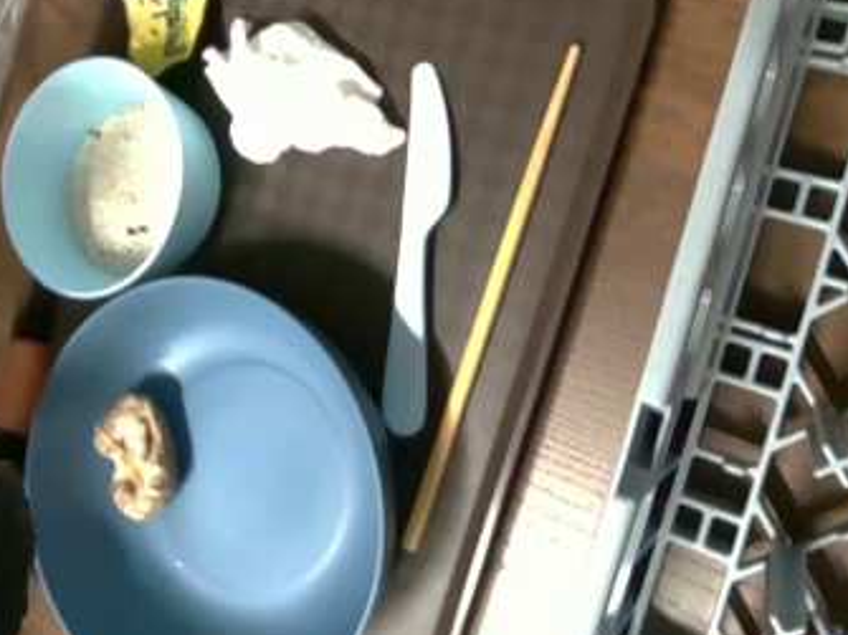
Nudging the rice sideways with fingers on its right side in the camera's view: toward the gripper or away from the gripper?
Options: toward the gripper | away from the gripper
away from the gripper
I want a half-size crop that excludes the rice. Which half do I discard, left or right?
Options: left | right
left
Relative to the gripper, which way, left or right in the camera view, is the light blue cup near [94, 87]'s sideways misalignment?
Options: left | right
left
From the camera's view, which way would the light blue cup have to be slid to move it away from the gripper, right or left?
Options: right | left
left
